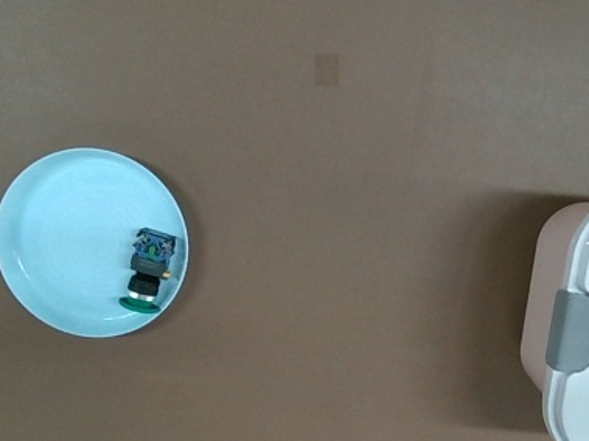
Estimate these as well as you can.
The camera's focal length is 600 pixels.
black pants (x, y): Not in view.
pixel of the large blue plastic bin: Not in this picture.
the point at x=185, y=30 depth from viewpoint: 586 mm.
